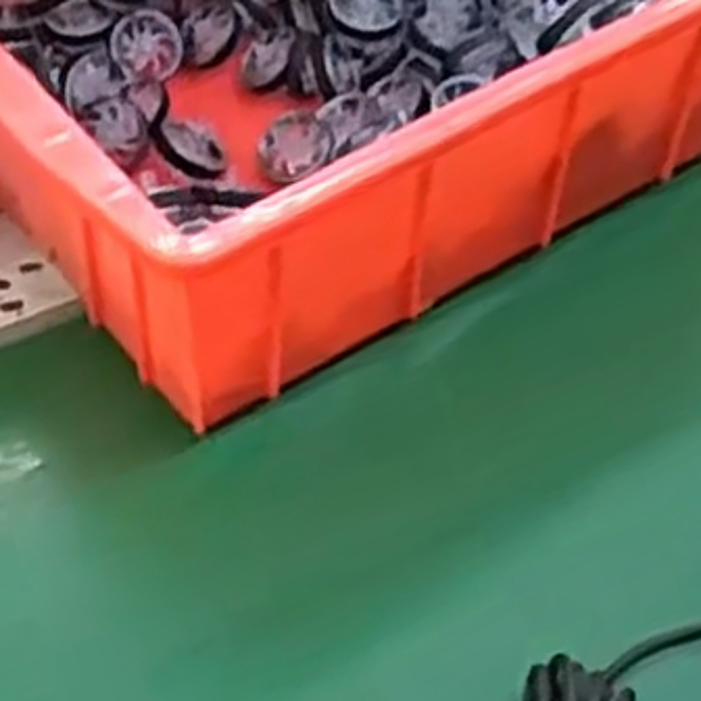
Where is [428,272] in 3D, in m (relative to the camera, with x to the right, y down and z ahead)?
(0.023, -0.024, 0.439)

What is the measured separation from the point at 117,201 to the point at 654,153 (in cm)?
19.7

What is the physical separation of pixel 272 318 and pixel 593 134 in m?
0.122

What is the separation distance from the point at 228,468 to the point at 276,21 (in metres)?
0.176

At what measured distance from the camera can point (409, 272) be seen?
0.431 m

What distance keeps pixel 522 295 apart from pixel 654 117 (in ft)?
0.227

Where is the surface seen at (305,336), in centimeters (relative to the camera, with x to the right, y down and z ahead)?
(-1.3, -0.4, 42.0)

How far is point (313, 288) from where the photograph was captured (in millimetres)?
407

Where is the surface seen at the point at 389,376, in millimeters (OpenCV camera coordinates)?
(12, 8, 453)

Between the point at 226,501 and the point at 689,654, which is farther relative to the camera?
the point at 226,501

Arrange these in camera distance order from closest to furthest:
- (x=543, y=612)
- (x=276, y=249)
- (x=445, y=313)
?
(x=276, y=249)
(x=543, y=612)
(x=445, y=313)

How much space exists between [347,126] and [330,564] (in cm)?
14.9

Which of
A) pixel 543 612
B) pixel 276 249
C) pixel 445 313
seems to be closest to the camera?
pixel 276 249

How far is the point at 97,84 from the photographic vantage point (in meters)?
0.489

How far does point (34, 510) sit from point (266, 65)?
183 millimetres

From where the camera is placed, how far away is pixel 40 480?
42.4 centimetres

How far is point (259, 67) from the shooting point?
20.01 inches

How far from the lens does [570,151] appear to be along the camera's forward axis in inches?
17.50

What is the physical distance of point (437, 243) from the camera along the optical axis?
432mm

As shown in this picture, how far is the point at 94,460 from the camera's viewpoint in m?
0.430

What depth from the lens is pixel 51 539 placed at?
41.8 centimetres

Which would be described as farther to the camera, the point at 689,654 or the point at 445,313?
the point at 445,313
